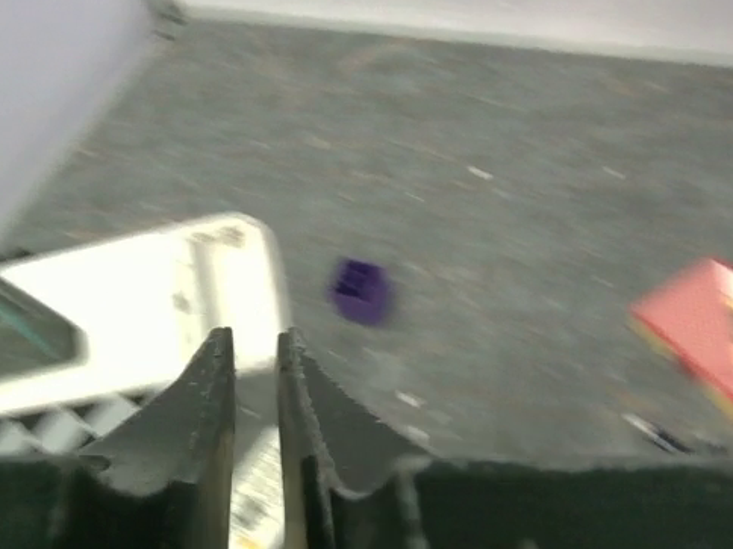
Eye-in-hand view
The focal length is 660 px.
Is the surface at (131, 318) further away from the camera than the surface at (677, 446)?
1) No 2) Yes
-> 1
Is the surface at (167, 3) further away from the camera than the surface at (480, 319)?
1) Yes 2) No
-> 1
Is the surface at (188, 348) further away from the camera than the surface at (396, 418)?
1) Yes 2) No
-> 2
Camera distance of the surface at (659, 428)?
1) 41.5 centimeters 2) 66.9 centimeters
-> 1
